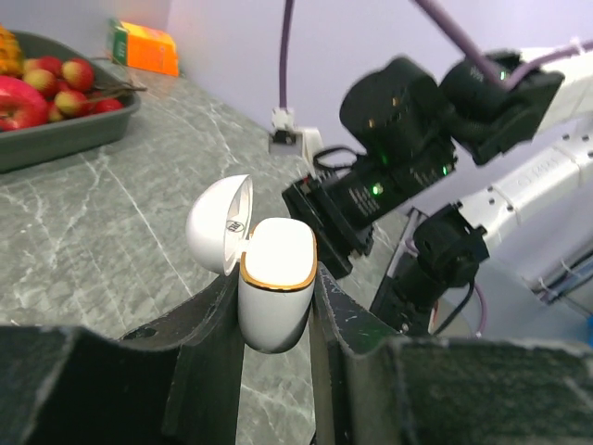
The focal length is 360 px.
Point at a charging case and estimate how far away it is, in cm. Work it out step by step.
Location: (274, 255)
Edges: (215, 182), (304, 328)
Size in the image = √((304 - 215)² + (328 - 182)²) = 171 px
True size ≈ 5.5 cm
Distance = focal length · true size / size in the image = 360 · 5.5 / 171 = 11.6 cm
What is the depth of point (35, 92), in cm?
45.2
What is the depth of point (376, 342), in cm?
7.2
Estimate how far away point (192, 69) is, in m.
0.872
